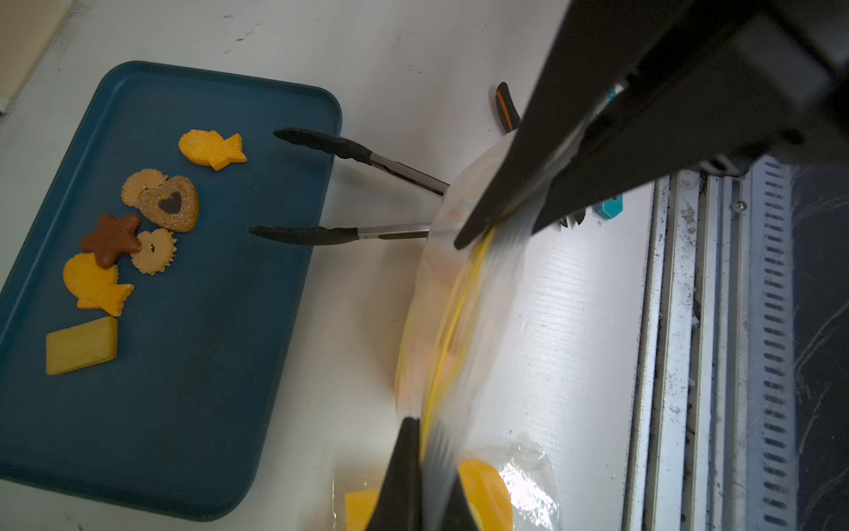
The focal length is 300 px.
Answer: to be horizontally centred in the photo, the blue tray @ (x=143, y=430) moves right.
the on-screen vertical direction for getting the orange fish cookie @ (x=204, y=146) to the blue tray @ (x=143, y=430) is down
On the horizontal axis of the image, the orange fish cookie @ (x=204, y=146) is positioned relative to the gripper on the left.
